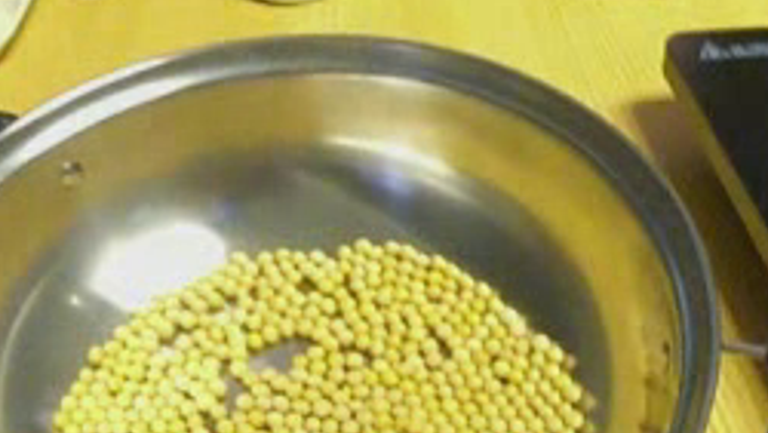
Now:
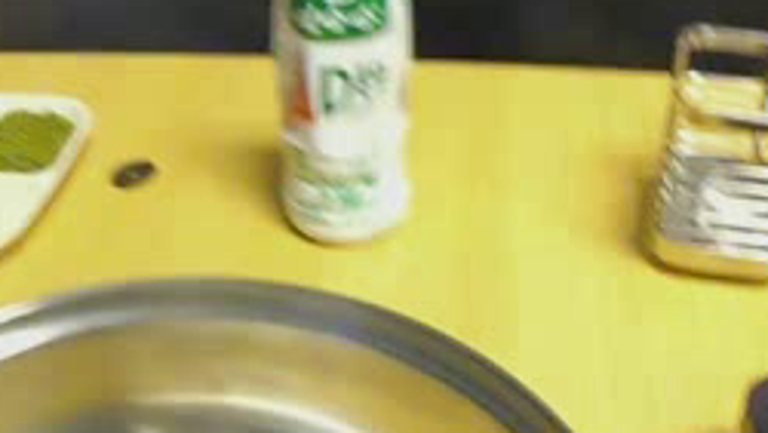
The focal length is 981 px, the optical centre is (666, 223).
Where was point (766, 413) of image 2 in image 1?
[684, 57]
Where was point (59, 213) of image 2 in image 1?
[39, 20]
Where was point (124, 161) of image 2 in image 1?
out of view
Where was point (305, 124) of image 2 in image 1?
out of view
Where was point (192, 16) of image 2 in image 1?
out of view
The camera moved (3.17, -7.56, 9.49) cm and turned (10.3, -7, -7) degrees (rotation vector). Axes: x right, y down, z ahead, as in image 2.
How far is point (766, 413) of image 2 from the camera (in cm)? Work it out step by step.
Same point in image 1: (684, 57)
Lens distortion: too large to triangulate
Depth by eye ≈ 34.4 cm
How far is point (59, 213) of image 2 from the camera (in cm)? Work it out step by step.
Same point in image 1: (39, 20)
Lens distortion: too large to triangulate
Depth by eye ≈ 45.8 cm
